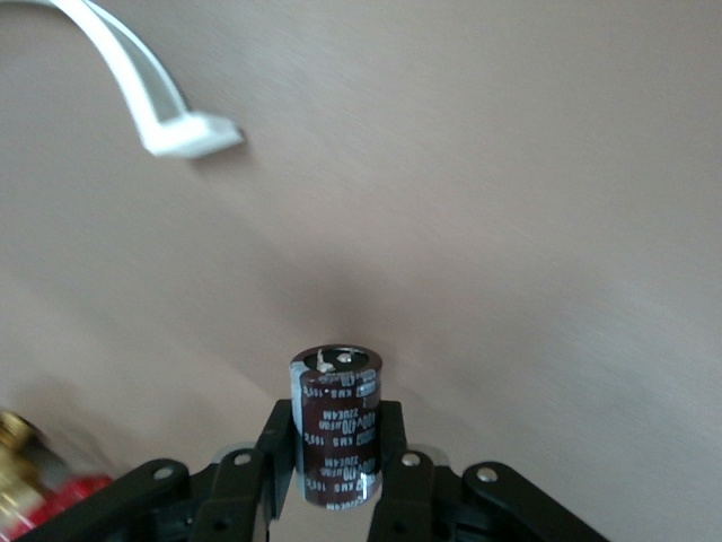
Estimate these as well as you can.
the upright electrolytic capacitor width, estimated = 2.7 cm
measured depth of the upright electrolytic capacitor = 13.1 cm
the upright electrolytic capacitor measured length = 5.2 cm
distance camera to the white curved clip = 15.0 cm
